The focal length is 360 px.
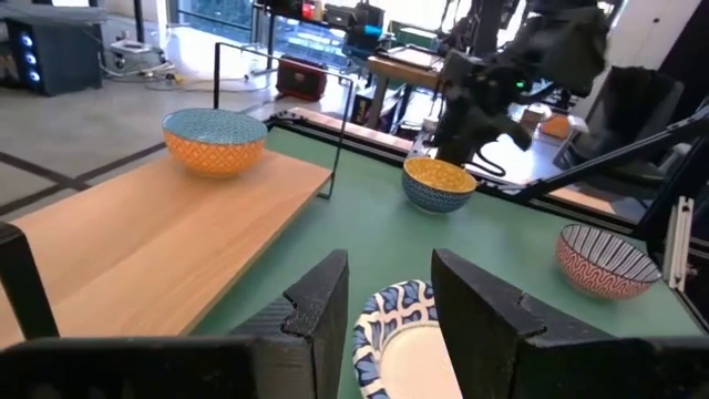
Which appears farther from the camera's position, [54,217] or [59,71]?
[59,71]

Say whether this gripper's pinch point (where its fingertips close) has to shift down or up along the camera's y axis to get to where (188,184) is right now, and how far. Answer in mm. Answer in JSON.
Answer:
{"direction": "up", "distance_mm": 41}

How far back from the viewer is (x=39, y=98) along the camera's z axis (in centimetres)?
275.2

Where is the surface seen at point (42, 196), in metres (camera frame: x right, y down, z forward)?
(-1.558, -0.030, 1.753)

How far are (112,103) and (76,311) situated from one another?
10.980ft

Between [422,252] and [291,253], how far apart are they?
7.04 inches

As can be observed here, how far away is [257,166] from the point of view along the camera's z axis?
0.506 m

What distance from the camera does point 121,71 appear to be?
3.380m

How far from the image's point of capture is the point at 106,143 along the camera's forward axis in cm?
234.1

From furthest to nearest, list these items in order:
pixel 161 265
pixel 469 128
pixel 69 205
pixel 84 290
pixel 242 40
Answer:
pixel 242 40
pixel 469 128
pixel 69 205
pixel 161 265
pixel 84 290

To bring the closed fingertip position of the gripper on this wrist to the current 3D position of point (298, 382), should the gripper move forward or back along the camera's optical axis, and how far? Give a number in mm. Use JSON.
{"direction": "back", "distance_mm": 60}

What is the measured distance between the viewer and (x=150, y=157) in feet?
7.520

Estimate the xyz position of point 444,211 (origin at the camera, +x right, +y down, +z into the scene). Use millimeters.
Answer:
(141, 14, 581)

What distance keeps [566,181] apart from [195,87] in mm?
3844

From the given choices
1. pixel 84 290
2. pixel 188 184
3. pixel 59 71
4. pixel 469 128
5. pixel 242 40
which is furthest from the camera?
pixel 242 40

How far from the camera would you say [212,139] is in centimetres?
45.5

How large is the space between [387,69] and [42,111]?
2.501 metres

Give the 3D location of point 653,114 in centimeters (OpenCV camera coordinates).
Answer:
(218.5, -65.1, 262.3)

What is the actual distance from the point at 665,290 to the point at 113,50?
418.6 cm

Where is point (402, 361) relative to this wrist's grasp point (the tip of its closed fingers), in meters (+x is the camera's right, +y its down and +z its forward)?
(0.030, 0.124, 0.212)

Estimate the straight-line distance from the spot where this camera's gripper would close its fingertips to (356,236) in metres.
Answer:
0.387

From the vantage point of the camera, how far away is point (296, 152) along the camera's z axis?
692mm

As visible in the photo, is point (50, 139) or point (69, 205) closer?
point (69, 205)

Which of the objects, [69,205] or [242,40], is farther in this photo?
[242,40]

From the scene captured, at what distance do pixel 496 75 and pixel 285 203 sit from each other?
309 millimetres

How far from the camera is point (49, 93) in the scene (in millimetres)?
2819

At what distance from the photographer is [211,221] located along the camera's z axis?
38.0 cm
